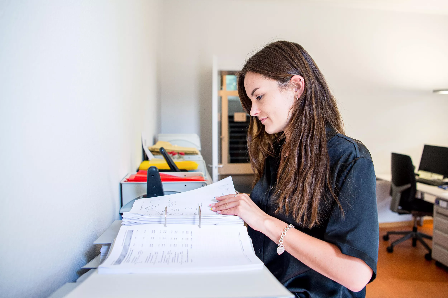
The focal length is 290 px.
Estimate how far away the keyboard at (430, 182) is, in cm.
363.9
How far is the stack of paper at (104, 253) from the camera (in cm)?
68.9
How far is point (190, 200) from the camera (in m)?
0.829
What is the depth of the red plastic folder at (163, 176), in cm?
130.3
